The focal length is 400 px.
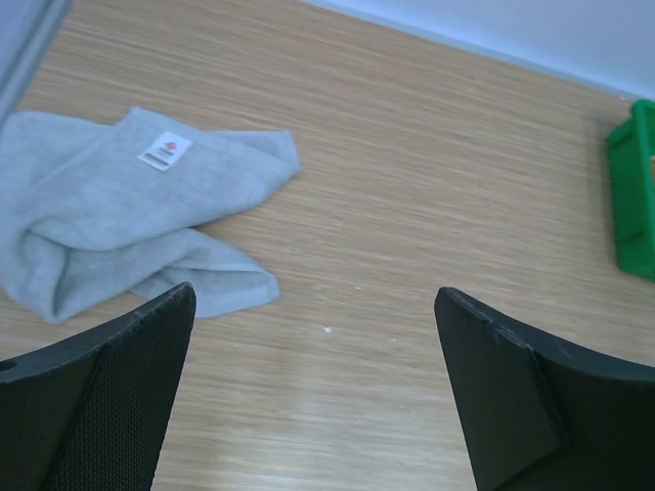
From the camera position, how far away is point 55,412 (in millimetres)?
71

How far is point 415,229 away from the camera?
1.453ft

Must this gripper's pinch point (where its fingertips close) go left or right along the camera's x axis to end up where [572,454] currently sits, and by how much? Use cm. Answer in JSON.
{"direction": "right", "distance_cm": 4.8}

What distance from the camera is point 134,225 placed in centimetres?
33.7

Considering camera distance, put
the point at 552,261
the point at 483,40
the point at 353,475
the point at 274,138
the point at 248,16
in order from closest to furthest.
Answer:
the point at 353,475
the point at 274,138
the point at 552,261
the point at 248,16
the point at 483,40

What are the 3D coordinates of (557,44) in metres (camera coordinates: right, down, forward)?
(0.334, -0.297, 0.579)

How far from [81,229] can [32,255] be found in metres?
0.040

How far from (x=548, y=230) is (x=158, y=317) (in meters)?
0.489

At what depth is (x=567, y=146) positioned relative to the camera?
54.9cm

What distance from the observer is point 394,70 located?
525mm

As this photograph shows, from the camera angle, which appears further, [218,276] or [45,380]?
[218,276]

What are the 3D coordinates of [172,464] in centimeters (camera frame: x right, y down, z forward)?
(-12.3, 17.0, 31.2)

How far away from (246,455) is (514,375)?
29.4 cm

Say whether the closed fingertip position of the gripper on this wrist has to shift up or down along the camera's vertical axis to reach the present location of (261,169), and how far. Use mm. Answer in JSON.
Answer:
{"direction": "up", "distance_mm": 97}

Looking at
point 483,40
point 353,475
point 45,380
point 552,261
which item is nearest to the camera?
point 45,380

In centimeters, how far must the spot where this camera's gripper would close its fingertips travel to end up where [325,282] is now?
24.8

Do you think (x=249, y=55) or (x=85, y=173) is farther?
(x=249, y=55)

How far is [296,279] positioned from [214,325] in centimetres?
8.7

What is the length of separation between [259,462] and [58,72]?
1.424 feet

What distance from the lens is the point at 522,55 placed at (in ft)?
1.947

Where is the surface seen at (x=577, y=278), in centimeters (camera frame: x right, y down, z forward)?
(29.4, 3.7, 47.0)

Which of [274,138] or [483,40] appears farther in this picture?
[483,40]

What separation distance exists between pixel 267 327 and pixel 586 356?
30.9 centimetres

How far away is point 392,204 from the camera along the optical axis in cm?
44.8

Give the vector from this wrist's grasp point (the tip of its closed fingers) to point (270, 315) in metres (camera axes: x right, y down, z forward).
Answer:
(-0.050, 0.045, 0.223)

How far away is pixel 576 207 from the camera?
51.1 cm

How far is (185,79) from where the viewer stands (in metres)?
0.447
